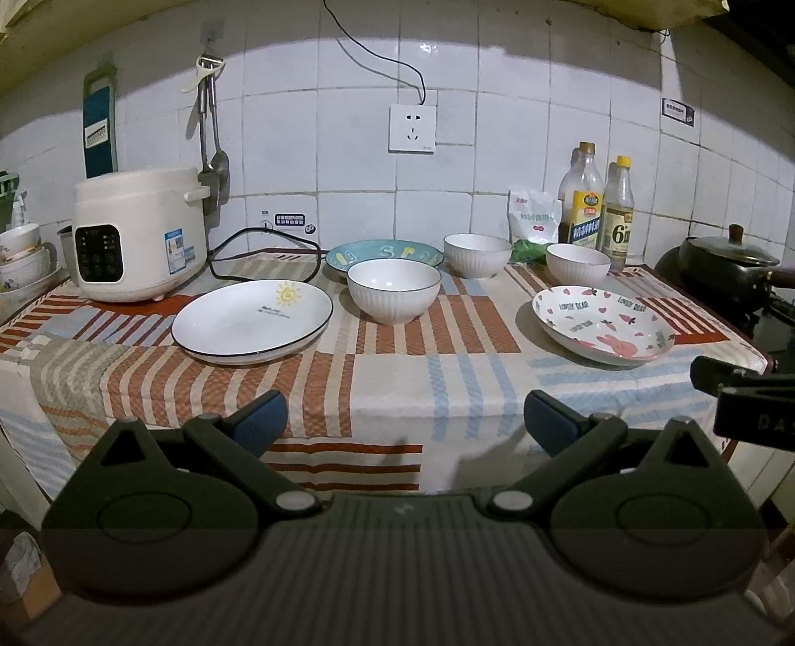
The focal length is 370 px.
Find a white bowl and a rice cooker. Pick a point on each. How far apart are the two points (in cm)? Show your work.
White bowl: pixel (393, 297), depth ≈ 41.5 cm
Rice cooker: pixel (136, 223), depth ≈ 42.7 cm
Difference in the image plane ≈ 38.9 cm
Depth difference = 42.7 - 41.5 = 1.2 cm
Straight-line distance = sqrt(difference in the image plane^2 + depth difference^2) = sqrt(38.9^2 + 1.2^2) = 38.9 cm
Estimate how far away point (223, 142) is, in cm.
62.3
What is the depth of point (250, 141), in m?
0.63
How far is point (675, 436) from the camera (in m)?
0.07
